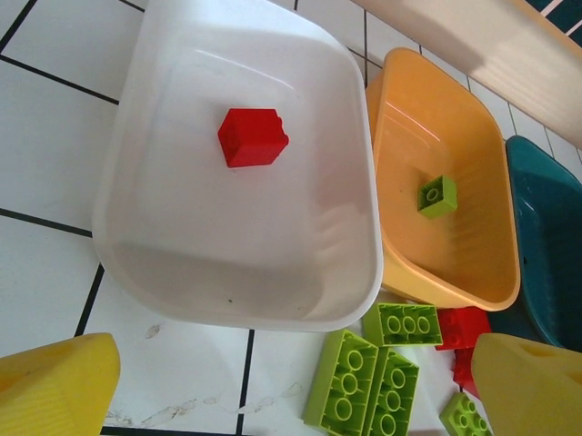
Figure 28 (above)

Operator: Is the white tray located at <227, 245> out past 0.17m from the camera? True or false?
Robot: True
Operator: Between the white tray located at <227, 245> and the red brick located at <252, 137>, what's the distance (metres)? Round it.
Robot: 0.08m
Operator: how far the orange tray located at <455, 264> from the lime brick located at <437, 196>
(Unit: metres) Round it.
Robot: 0.07m
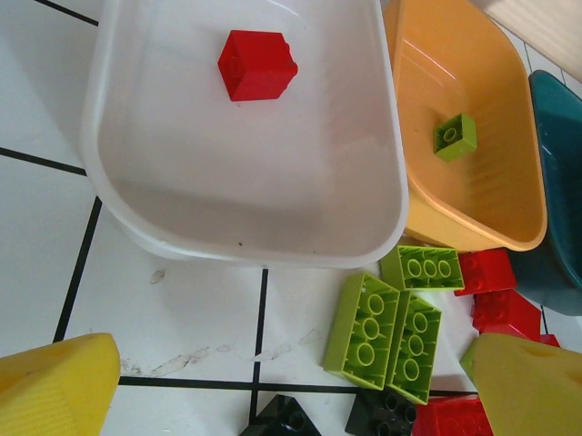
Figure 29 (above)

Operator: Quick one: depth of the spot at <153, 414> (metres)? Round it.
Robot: 0.17m
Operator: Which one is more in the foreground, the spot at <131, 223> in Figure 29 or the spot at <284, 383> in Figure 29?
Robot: The spot at <131, 223> in Figure 29
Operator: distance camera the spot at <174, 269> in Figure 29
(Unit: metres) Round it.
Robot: 0.20m
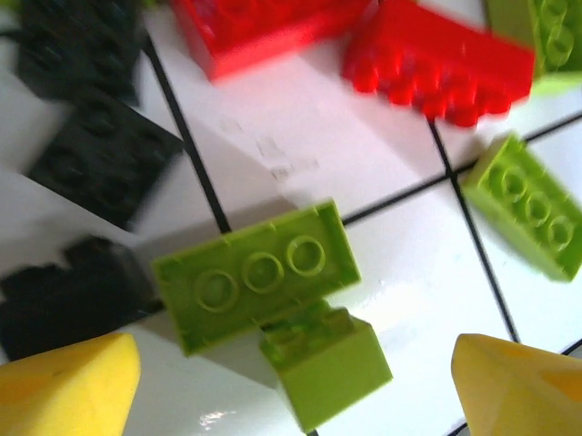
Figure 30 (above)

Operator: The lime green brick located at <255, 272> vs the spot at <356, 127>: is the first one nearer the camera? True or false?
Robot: True
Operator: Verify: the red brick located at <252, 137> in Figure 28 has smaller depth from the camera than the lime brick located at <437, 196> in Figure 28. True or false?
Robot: True
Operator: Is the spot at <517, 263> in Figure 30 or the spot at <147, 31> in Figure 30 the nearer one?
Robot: The spot at <147, 31> in Figure 30
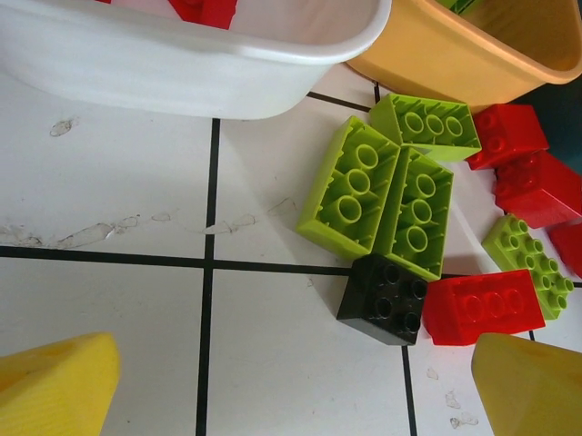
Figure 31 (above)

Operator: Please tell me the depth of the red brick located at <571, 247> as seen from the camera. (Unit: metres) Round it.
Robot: 0.24m
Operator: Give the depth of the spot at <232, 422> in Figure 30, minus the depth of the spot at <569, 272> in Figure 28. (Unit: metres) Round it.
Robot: -0.29m
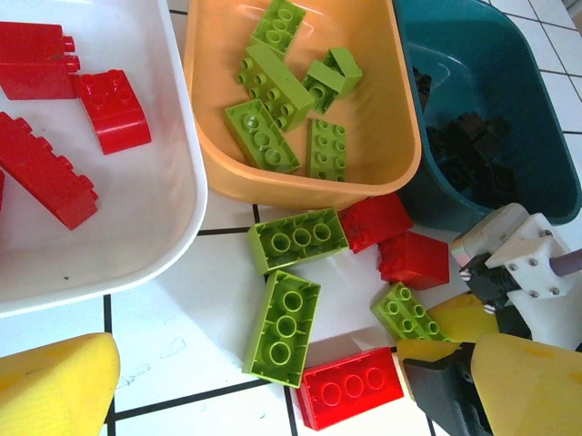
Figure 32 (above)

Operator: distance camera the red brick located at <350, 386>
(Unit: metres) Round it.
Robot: 0.22m
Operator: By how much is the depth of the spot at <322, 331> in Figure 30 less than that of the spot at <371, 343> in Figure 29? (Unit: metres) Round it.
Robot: 0.12m
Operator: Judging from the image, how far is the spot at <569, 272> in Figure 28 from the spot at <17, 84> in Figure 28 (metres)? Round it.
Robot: 0.56m
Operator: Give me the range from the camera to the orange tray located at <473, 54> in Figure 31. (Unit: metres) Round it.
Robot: 0.18m
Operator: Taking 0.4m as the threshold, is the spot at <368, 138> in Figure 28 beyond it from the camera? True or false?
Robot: False
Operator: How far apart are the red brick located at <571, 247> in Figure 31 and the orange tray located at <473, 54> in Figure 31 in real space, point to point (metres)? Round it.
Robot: 0.16m
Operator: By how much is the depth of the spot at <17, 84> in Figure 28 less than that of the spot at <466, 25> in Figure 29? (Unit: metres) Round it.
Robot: 0.13m
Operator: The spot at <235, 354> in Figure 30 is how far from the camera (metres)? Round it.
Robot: 0.13m
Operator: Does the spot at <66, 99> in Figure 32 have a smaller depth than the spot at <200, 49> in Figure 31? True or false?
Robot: False
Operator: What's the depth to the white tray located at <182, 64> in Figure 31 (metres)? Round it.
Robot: 0.12m
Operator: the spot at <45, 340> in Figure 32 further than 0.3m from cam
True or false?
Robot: False
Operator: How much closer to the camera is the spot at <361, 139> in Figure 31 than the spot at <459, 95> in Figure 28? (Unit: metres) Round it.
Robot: 0.20m
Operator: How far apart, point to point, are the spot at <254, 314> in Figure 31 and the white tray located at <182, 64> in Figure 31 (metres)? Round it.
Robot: 0.10m
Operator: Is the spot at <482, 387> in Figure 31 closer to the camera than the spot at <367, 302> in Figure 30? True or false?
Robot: True
